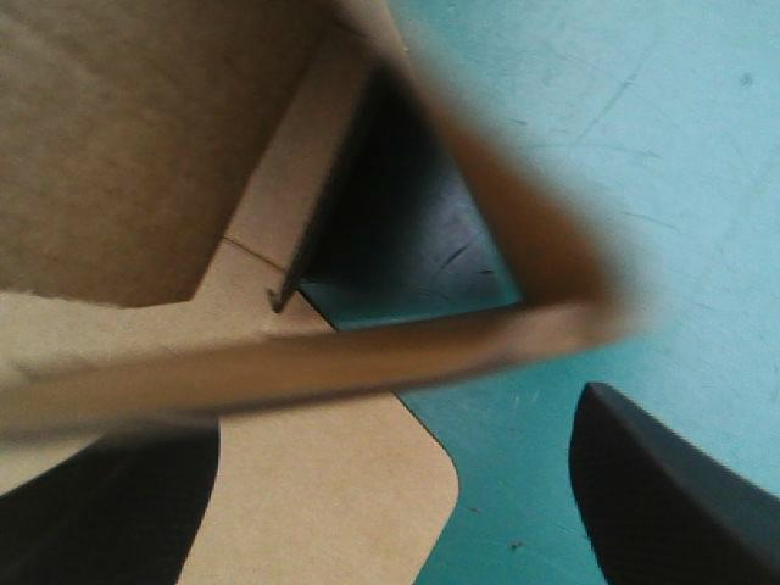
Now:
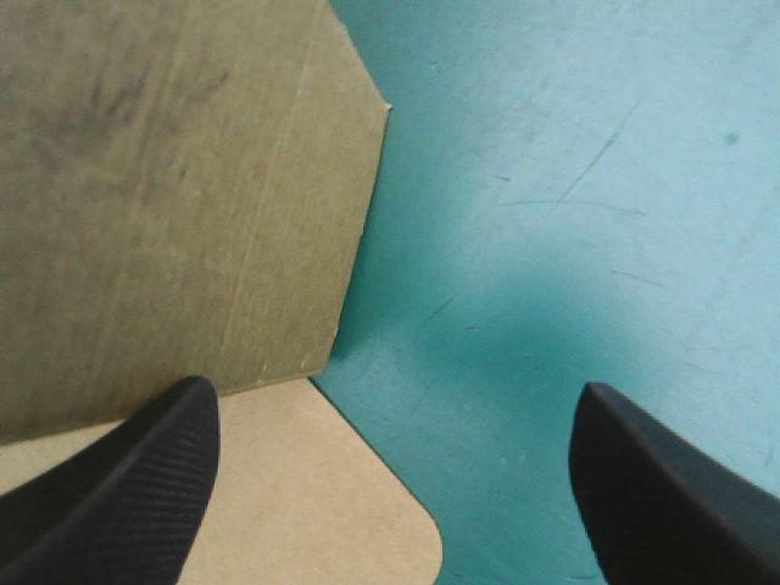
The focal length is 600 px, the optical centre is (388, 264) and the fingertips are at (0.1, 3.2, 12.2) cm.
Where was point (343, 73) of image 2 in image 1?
[372, 19]
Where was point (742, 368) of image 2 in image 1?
[752, 308]
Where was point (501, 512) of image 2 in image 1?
[513, 450]
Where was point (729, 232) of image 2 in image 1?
[741, 173]
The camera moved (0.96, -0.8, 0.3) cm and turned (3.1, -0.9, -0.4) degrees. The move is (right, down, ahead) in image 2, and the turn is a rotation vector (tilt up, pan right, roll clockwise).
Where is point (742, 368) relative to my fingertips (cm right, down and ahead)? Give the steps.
Same point in image 1: (752, 308)
Lens distortion: small
With the camera's turn undone = (752, 308) rotated by (-3.1, 0.9, 0.4) degrees = (767, 344)
Parallax in x = 767 - 742 = 25 px
Pixels from centre = 767 - 388 = 379 px
Depth = (focal length × move right - pixels from centre × move ahead) / parallax = (600 × 0.96 - 379 × 0.3) / 25 = (576 - 113.7) / 25 = 462.3 / 25 = 18.5 cm
Right of the camera = (x - centre x) × depth / focal length = (742 - 388) × 18.5 / 600 = 10.9 cm
Down from the camera = (y - centre y) × depth / focal length = (368 - 264) × 18.5 / 600 = 3.2 cm
Offset = (right, down, depth) - fingertips = (10.9, 3.2, 18.5) - (0.1, 3.2, 12.2) = (10.8, 0.0, 6.3) cm
Between the fingers? no
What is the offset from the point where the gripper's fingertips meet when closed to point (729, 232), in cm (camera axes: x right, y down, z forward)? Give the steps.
Same point in image 1: (741, 173)
Lens distortion: small
With the camera's turn undone = (741, 173) rotated by (-3.1, 0.9, 0.4) degrees = (752, 208)
Parallax in y = 208 - 232 = -24 px
Pixels from centre = 208 - 264 = -56 px
Depth = (focal length × move down - pixels from centre × move ahead) / parallax = (600 × (-0.8) - (-56) × 0.3) / (-24) = (-480 - (-16.8)) / (-24) = -463.2 / (-24) = 19.3 cm
Right of the camera ≈ 10.8 cm
Down from the camera ≈ -1.0 cm
Offset = (right, down, depth) - fingertips = (10.8, -1.0, 19.3) - (0.1, 3.2, 12.2) = (10.7, -4.2, 7.1) cm
Between the fingers? no
